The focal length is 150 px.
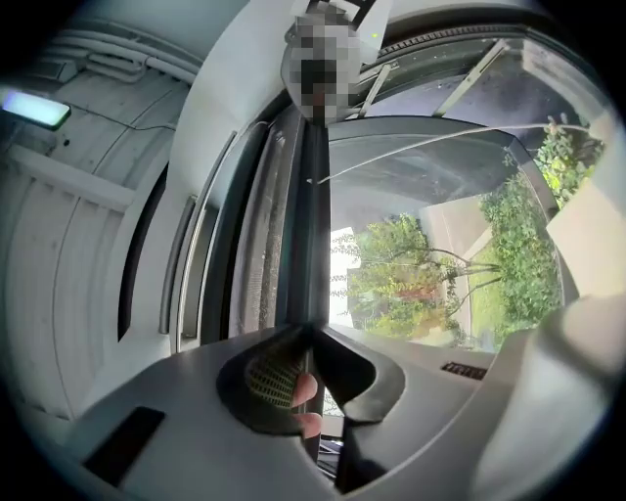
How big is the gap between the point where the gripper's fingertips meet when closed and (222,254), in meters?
0.182

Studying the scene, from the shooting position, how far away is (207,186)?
304 mm

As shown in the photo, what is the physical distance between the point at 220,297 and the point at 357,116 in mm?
503

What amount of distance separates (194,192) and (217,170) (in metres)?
0.560

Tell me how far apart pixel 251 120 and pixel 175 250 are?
0.672 metres

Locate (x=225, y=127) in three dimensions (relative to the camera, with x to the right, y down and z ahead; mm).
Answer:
(-284, -411, 364)

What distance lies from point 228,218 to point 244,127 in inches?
15.02

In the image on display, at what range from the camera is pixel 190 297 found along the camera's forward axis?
2.060ft

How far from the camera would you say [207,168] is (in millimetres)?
528

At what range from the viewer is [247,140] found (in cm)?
30.7

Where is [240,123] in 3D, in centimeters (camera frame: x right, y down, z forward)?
(-22.7, -40.8, 35.9)

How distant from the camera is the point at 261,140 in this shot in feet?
0.998

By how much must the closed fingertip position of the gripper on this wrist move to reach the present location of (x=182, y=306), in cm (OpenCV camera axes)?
(-25.8, 5.5, 11.4)

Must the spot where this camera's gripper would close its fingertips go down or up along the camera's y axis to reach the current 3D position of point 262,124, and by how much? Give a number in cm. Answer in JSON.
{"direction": "up", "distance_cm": 40.4}

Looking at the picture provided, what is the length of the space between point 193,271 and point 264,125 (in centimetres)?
76.5

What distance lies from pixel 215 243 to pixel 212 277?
5.6cm

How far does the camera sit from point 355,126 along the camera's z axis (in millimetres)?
314

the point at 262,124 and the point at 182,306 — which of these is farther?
the point at 262,124

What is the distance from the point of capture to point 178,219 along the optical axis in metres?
0.626

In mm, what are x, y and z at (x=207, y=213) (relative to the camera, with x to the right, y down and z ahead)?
(-629, -228, 782)

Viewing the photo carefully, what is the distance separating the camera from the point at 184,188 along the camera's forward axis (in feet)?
2.058

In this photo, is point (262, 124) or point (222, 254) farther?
point (262, 124)

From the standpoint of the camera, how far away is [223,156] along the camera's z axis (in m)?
0.333
